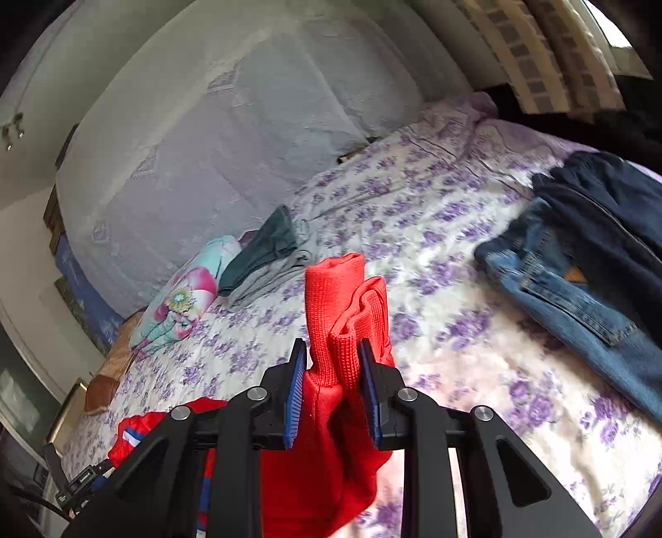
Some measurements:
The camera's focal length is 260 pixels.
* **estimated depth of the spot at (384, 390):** 8.1 cm
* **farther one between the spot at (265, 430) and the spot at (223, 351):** the spot at (223, 351)
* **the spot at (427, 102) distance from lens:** 62.5 cm
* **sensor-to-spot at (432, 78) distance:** 57.8 cm
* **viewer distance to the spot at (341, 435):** 11.2 cm
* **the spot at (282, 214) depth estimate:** 54.1 cm
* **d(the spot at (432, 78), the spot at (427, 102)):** 9.4 cm
